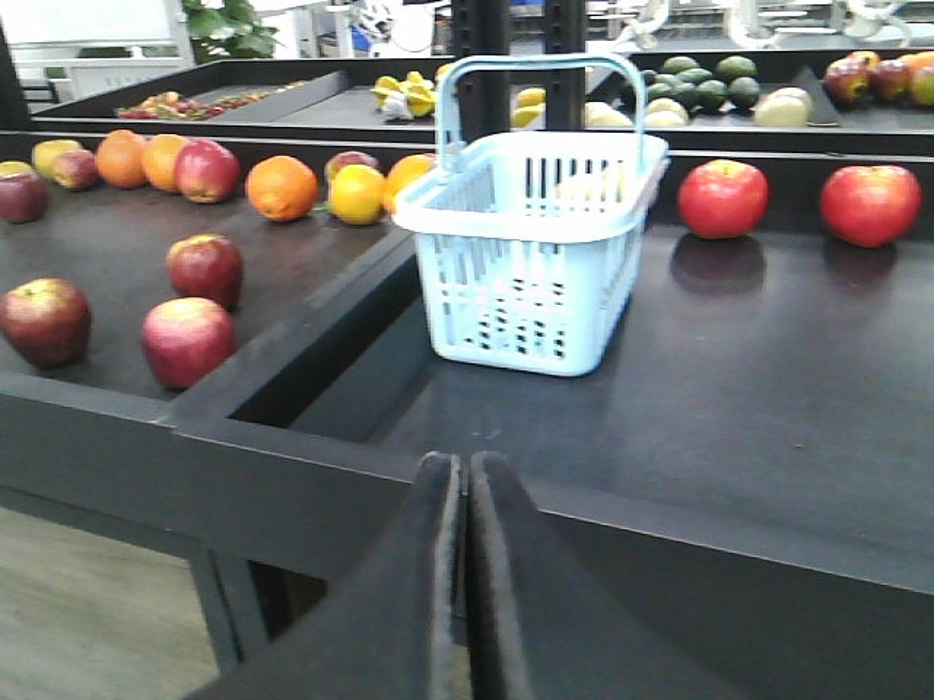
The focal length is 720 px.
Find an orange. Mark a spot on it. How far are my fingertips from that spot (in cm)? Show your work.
Where the fingertips would meet: pixel (463, 507), depth ≈ 12.0 cm
Orange: pixel (280, 181), depth ≈ 101.4 cm
Ahead = object depth − fingertip depth = 101.4 − 12.0 = 89.4 cm
Right of the fingertips ≈ -25.5 cm
Down from the fingertips ≈ -23.6 cm
Total distance = √(ahead² + right² + down²) = √(89.4² + (-25.5)² + (-23.6)²) = 95.9 cm
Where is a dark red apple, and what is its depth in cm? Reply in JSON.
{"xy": [206, 261], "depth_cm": 75.1}
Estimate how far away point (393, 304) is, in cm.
69.2
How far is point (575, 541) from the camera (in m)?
0.383
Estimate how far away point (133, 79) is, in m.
2.179
